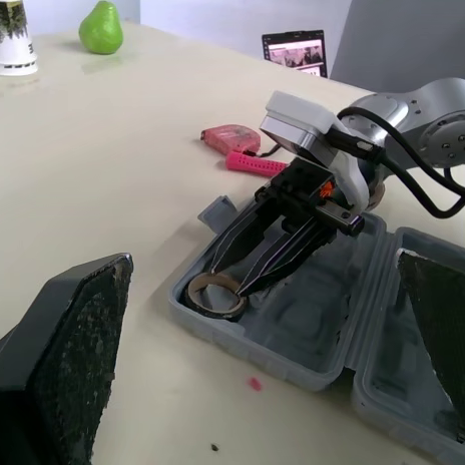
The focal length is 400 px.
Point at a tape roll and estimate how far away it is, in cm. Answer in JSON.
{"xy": [202, 280], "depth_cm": 26.8}
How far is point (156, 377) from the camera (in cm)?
22.6
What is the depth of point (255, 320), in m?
0.25
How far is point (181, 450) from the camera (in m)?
0.20
